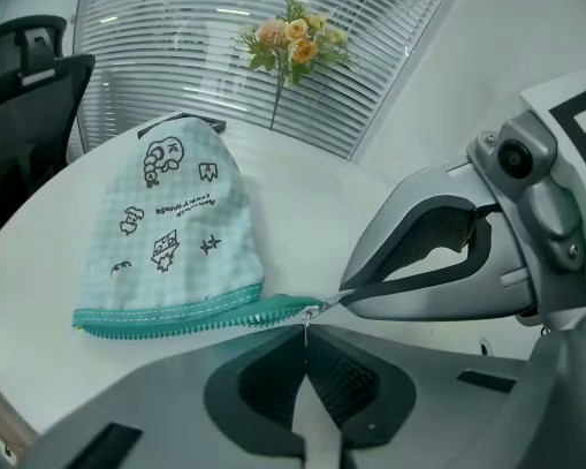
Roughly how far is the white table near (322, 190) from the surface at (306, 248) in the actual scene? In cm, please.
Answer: roughly 14.8 centimeters
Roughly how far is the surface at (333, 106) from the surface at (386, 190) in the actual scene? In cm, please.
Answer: roughly 27.4 centimeters
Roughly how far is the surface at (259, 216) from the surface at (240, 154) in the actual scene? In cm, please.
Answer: roughly 16.3 centimeters
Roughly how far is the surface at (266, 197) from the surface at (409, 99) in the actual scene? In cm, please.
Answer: roughly 49.1 centimeters
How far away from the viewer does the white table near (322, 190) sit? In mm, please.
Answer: roughly 305 millimeters
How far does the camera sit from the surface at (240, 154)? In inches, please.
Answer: roughly 11.8 inches
